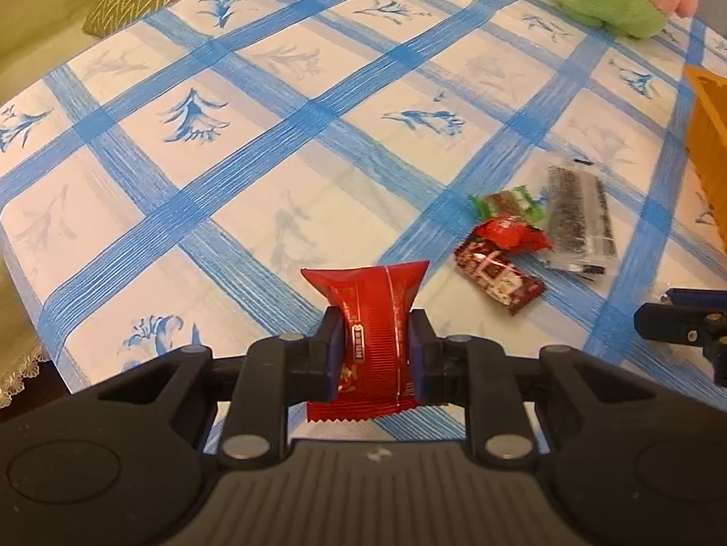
which direction does the dark red snack packet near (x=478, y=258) have to move sideways to be centered in the pic? left
Is the dark red snack packet too wide to fit between the fingers when they open to 4.9 cm? True or false? false
